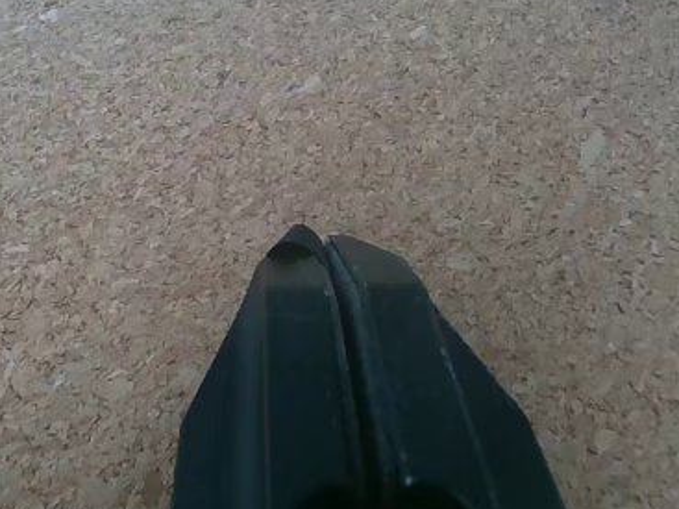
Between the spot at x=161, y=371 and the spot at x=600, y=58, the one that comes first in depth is the spot at x=161, y=371.
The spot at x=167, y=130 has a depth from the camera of 12.7 cm.
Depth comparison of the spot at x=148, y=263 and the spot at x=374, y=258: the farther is the spot at x=148, y=263.
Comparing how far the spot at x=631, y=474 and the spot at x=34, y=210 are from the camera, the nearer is the spot at x=631, y=474.
